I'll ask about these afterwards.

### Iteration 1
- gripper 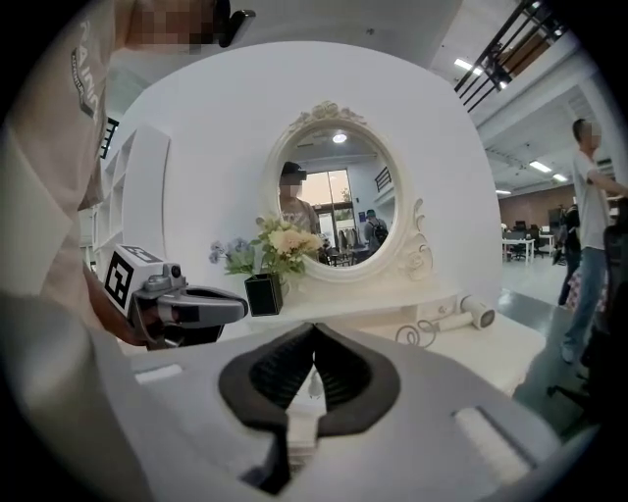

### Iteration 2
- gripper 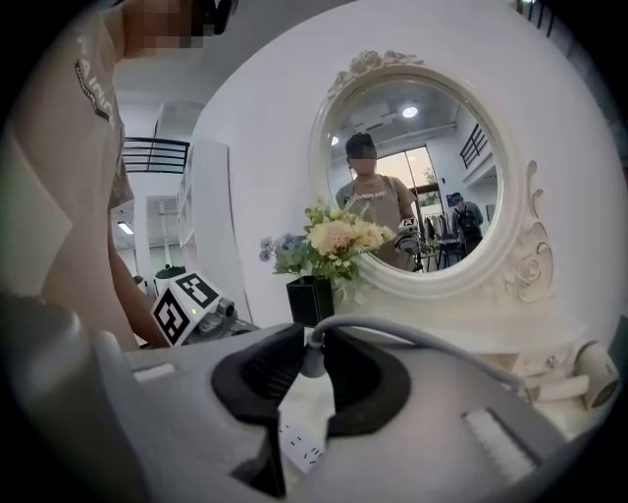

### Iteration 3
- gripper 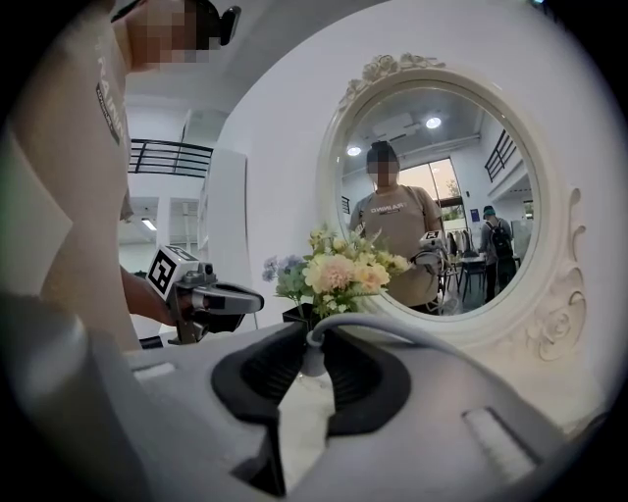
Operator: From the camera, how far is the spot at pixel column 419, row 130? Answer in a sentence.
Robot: From the viewpoint of this photo, the spot at pixel column 419, row 130 is 27.1 centimetres away.
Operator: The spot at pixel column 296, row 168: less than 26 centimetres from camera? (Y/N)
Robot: N
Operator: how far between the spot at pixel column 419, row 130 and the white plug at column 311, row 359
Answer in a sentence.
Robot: In the real scene, the spot at pixel column 419, row 130 and the white plug at column 311, row 359 are separated by 50.4 centimetres, point to point.
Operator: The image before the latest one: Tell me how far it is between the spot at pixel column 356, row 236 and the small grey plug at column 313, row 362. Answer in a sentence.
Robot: The distance of the spot at pixel column 356, row 236 from the small grey plug at column 313, row 362 is about 21.9 centimetres.
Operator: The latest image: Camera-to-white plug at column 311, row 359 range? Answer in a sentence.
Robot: The distance between the lens and the white plug at column 311, row 359 is 9.9 centimetres.
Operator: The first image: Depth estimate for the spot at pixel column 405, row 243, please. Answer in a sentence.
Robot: The camera sees the spot at pixel column 405, row 243 at a depth of 49.3 centimetres.
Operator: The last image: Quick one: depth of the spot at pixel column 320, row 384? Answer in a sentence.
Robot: The spot at pixel column 320, row 384 is at a depth of 28.0 centimetres.
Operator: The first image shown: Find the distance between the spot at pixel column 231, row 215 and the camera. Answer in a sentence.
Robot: The camera sees the spot at pixel column 231, row 215 at a depth of 57.7 centimetres.
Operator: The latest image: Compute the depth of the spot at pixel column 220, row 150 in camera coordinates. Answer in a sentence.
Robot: The spot at pixel column 220, row 150 is at a depth of 83.5 centimetres.
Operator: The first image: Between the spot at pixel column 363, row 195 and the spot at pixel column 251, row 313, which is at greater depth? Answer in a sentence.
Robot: As for the spot at pixel column 363, row 195 and the spot at pixel column 251, row 313, the farther away is the spot at pixel column 363, row 195.
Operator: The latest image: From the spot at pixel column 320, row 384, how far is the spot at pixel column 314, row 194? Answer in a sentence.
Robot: The spot at pixel column 314, row 194 lies at a distance from the spot at pixel column 320, row 384 of about 54.0 centimetres.
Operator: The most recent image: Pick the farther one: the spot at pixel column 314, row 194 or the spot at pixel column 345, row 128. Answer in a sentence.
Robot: Comparing the spot at pixel column 345, row 128 and the spot at pixel column 314, row 194, the more distant object is the spot at pixel column 314, row 194.
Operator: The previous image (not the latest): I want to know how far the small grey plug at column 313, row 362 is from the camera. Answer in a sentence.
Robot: Along the camera's viewing axis, the small grey plug at column 313, row 362 is 9.8 centimetres out.
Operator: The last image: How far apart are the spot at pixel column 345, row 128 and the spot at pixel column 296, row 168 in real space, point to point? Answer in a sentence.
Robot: The distance from the spot at pixel column 345, row 128 to the spot at pixel column 296, row 168 is 24.9 centimetres.
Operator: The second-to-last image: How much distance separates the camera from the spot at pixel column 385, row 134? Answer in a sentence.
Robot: The camera depth at the spot at pixel column 385, row 134 is 35.4 centimetres.
